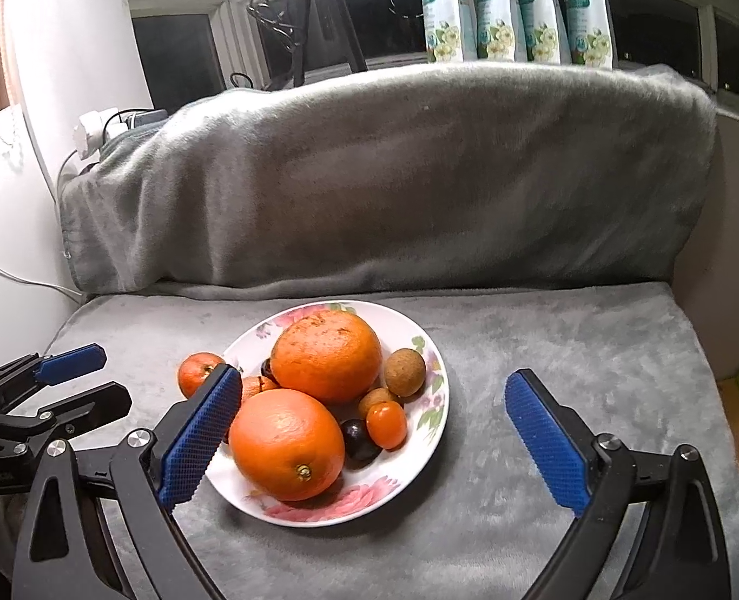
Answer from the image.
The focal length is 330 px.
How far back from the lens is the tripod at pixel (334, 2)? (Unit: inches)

9.1 inches

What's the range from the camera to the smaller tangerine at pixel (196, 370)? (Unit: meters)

0.203 meters

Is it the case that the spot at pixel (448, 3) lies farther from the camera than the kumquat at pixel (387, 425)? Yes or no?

yes

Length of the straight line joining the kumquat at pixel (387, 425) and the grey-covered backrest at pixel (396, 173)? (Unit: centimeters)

18.1 centimeters

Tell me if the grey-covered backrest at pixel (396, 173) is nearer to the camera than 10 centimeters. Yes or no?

no

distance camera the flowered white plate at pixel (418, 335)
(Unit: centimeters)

23.4 centimeters

